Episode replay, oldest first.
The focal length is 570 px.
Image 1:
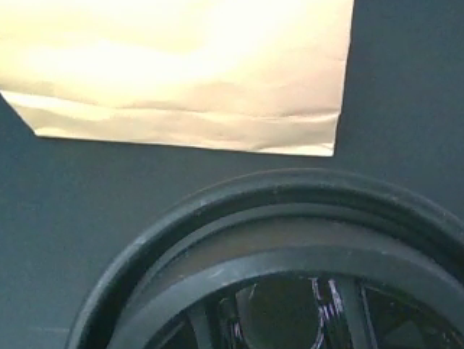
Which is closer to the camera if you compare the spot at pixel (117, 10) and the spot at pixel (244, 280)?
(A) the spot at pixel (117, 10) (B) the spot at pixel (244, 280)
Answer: (B) the spot at pixel (244, 280)
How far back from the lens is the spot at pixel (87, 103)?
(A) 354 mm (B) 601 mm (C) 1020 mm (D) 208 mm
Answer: (A) 354 mm
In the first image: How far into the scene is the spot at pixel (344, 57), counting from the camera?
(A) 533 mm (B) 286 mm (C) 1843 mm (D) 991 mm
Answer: (B) 286 mm
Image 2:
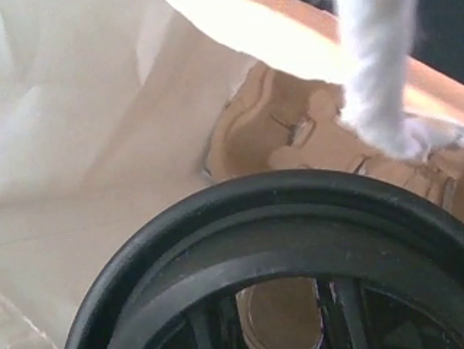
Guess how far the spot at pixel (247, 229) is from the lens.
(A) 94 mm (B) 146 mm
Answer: (A) 94 mm
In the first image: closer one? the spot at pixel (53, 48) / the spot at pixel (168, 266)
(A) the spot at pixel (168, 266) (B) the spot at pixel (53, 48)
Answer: (A) the spot at pixel (168, 266)
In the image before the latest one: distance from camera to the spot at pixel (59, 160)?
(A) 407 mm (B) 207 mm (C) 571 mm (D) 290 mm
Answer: (A) 407 mm
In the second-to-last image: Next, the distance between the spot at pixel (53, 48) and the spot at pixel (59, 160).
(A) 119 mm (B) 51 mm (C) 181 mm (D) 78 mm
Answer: (A) 119 mm
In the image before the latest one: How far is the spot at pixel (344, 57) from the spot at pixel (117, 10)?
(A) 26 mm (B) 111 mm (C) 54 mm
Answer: (B) 111 mm
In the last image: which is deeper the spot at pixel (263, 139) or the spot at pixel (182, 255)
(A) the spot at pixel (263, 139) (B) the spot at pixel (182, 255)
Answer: (A) the spot at pixel (263, 139)
